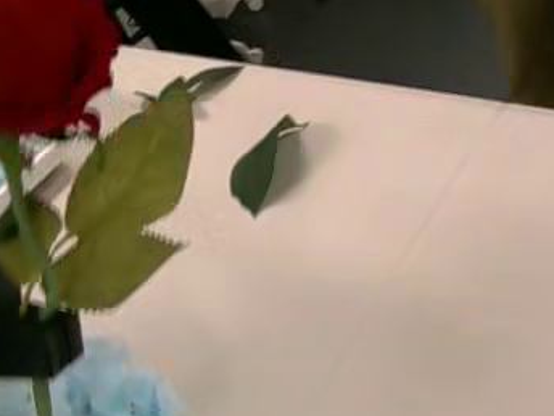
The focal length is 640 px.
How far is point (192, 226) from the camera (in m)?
0.592
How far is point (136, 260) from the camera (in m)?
0.257
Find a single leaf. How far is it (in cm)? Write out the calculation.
Pixel: (266, 163)
Edges: (240, 202), (285, 116)
Apparent size = √((285 − 240)² + (202 − 116)²) = 97 px
True size ≈ 9.0 cm
Distance = focal length × true size ÷ apparent size = 640 × 9.0 ÷ 97 = 59.4 cm
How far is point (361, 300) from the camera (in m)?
0.467
